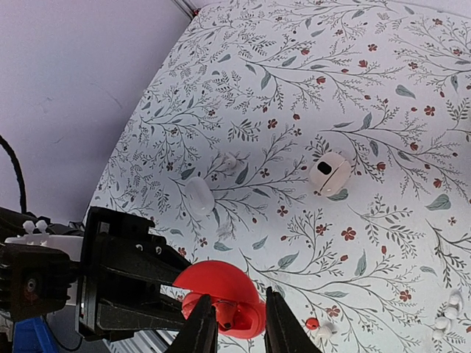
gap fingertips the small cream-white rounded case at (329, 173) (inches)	9
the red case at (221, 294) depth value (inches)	4
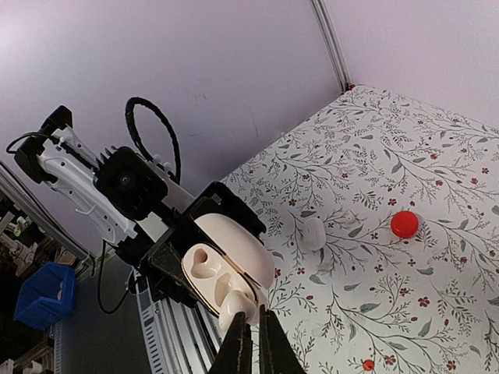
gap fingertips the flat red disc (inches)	15
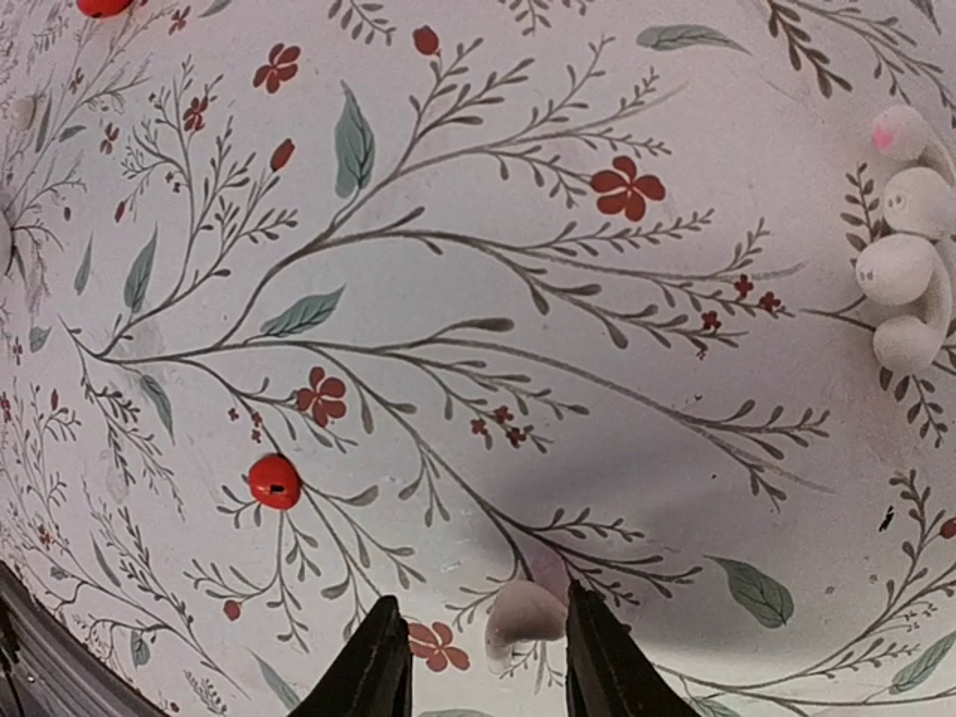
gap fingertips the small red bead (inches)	3
